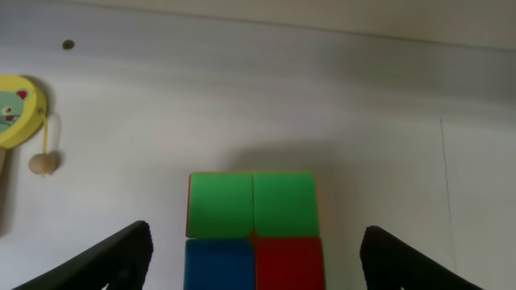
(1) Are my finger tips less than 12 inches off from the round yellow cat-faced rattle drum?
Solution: yes
